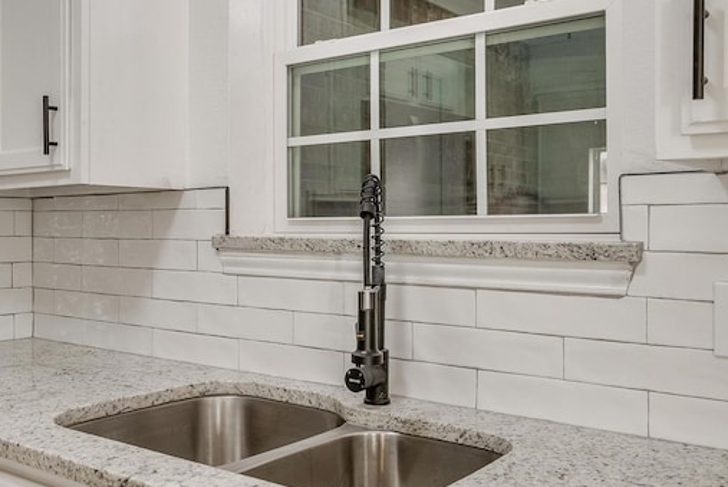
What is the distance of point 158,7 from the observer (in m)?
1.93

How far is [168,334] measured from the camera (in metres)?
2.03

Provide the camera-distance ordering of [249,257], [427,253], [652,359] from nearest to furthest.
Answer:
[652,359]
[427,253]
[249,257]

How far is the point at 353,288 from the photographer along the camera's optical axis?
1.65 metres

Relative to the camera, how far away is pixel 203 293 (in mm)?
1956

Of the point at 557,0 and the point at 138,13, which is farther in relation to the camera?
the point at 138,13

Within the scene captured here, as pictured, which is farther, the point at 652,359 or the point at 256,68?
the point at 256,68

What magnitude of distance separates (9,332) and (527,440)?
183 centimetres

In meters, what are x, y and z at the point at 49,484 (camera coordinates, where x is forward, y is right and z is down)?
(1.23, -0.53, 0.41)

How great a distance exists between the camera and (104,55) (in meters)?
1.79

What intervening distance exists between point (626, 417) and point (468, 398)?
0.31 meters

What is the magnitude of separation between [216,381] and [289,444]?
1.10 feet

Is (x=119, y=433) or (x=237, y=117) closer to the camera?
(x=119, y=433)

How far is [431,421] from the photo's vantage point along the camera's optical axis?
1374 mm

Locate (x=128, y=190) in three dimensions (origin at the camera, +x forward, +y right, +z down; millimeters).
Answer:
(2047, -662, -149)

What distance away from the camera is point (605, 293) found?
133 centimetres

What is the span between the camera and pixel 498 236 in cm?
156

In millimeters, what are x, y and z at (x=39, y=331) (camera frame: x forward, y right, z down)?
(2424, -1085, 293)

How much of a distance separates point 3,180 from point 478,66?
4.26ft

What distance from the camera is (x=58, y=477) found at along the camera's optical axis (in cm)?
121

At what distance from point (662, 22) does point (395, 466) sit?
0.88m

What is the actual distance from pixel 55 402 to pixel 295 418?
0.50 m

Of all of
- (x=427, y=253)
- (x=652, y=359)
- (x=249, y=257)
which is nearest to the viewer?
(x=652, y=359)
